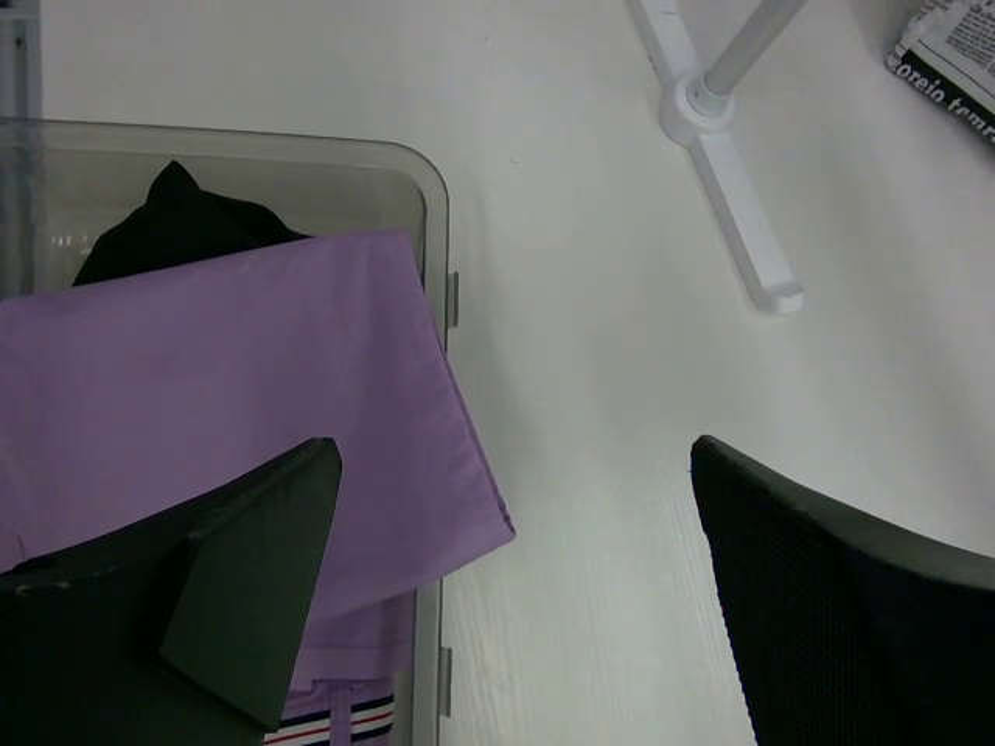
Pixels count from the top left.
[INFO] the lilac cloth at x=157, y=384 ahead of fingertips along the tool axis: 13 centimeters
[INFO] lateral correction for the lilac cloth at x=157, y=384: left
